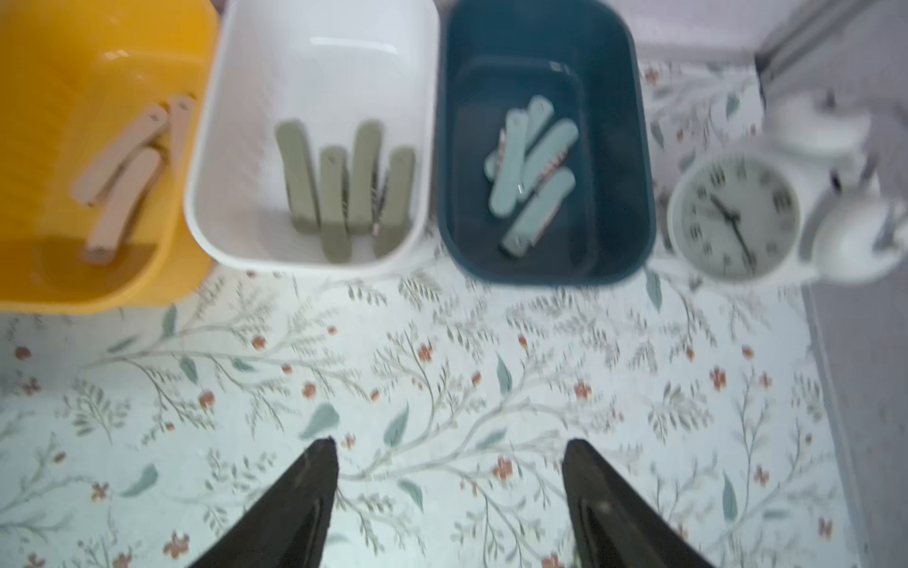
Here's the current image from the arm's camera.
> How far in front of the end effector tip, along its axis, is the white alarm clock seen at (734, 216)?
Approx. 18.4 centimeters
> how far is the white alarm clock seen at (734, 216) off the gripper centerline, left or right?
22.3 centimeters right
